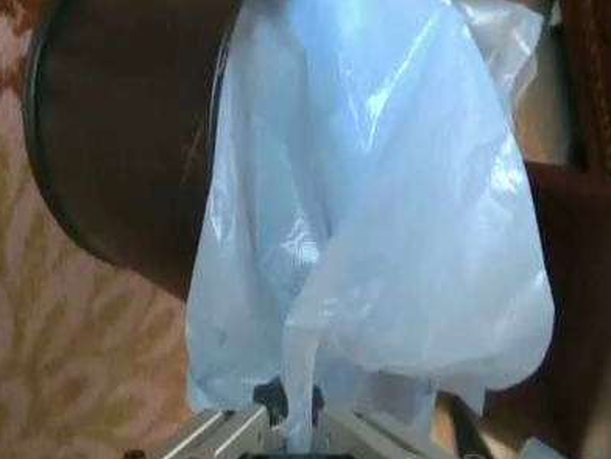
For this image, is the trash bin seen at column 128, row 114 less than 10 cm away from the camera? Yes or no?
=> no
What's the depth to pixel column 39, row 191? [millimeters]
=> The camera is 404 mm from pixel column 39, row 191.
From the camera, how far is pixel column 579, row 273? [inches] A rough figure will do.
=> The camera is 25 in from pixel column 579, row 273.
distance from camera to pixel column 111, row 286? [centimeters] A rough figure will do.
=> 47 cm or so.
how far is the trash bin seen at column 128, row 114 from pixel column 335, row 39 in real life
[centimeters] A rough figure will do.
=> roughly 12 cm
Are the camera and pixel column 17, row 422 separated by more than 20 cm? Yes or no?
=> yes
